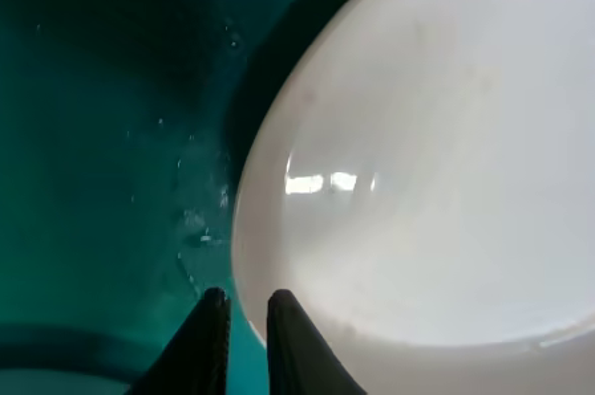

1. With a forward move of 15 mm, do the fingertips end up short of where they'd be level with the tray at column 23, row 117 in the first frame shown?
yes
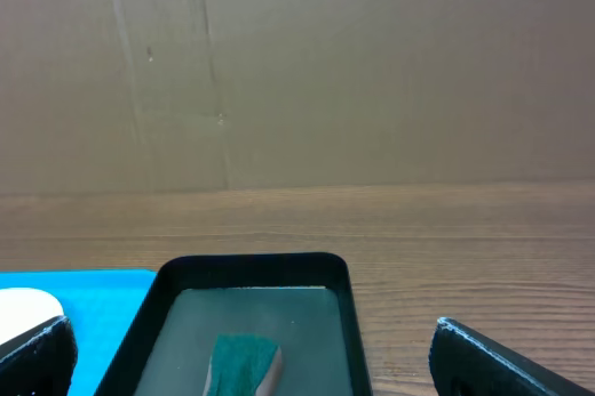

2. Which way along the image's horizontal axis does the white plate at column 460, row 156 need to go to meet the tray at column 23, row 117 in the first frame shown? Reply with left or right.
left
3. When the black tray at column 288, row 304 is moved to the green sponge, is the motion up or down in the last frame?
down
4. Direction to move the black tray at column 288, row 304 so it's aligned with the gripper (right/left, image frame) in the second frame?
left
